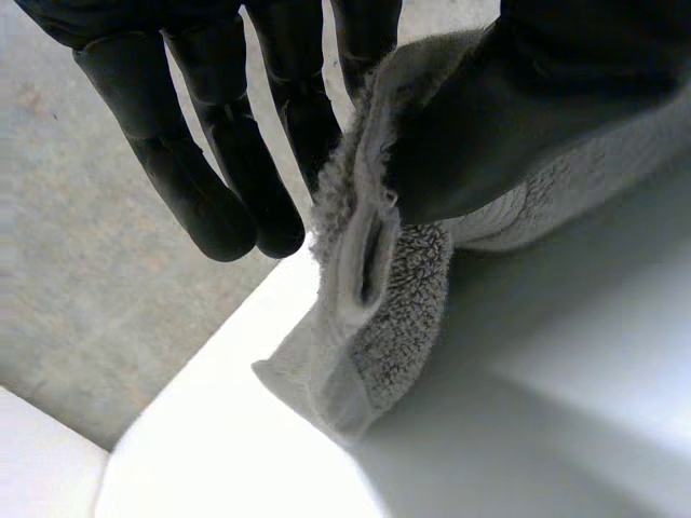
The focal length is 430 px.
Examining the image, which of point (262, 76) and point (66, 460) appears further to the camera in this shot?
point (262, 76)

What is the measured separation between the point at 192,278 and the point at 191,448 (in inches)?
12.36

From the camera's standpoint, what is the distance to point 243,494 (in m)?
0.286

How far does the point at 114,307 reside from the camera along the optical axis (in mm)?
628

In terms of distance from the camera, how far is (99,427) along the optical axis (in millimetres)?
636

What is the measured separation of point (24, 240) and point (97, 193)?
0.113 metres

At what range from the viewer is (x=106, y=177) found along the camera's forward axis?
60.8cm

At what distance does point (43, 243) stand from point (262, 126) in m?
0.361

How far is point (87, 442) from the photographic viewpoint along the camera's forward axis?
61.4 centimetres

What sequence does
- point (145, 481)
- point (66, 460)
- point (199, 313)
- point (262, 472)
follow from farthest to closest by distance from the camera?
point (199, 313)
point (66, 460)
point (145, 481)
point (262, 472)

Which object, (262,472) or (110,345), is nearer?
(262,472)

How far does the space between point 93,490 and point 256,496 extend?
409 mm

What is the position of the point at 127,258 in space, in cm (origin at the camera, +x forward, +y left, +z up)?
(62.8, 32.5, 0.6)

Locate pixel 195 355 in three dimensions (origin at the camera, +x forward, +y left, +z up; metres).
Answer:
(0.675, 0.240, -0.149)

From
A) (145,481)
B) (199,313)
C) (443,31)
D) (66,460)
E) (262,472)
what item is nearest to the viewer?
(262,472)

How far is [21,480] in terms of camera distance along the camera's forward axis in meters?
0.476

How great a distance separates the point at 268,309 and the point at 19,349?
14.18 inches

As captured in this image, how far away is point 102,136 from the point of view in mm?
600

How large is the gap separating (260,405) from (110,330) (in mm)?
384

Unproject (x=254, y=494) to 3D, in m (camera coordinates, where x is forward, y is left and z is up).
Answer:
(0.276, 0.060, -0.152)

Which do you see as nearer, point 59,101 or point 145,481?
point 145,481

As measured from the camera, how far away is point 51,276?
1.949 ft

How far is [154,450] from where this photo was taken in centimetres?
48.3
